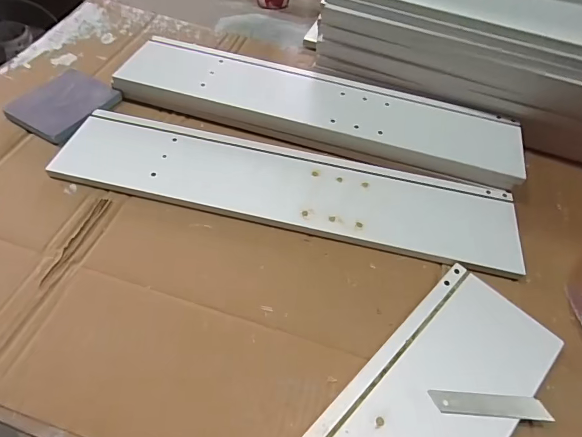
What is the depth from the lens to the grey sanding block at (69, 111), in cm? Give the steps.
Edges: (4, 112), (121, 97)
Real size parallel to the image plane ~ 16.4 cm
Size in pixels = sqrt((121 - 4)**2 + (112 - 97)**2) = 118 px
Focal length ~ 390 px
Depth = focal length * real size / size in pixels = 390 * 16.4 / 118 = 54.2 cm
